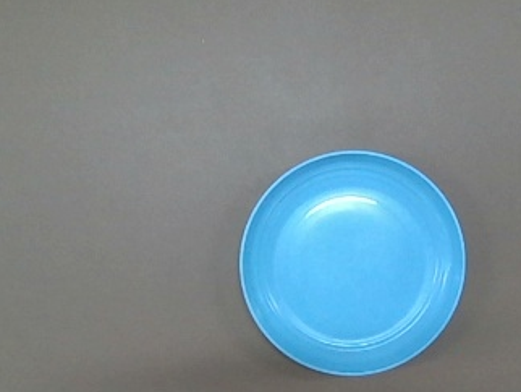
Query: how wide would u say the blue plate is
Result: 19.7 centimeters
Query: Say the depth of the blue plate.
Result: 56.6 centimeters
